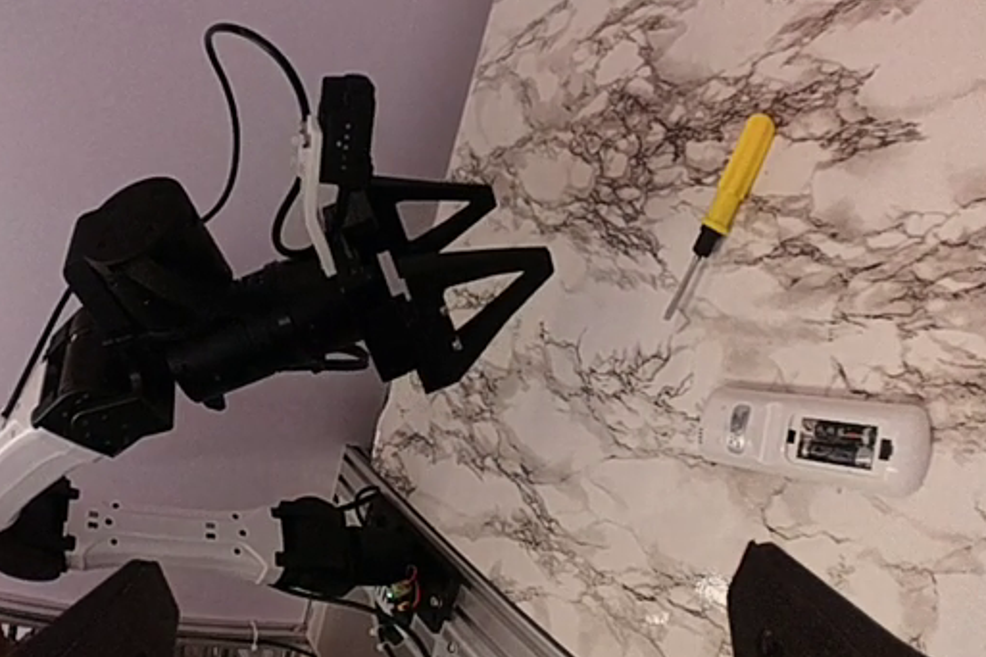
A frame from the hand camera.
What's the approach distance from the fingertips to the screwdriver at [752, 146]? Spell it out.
Thirty-one centimetres
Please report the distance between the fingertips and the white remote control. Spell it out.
Twenty-seven centimetres
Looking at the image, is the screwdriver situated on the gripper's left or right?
Right
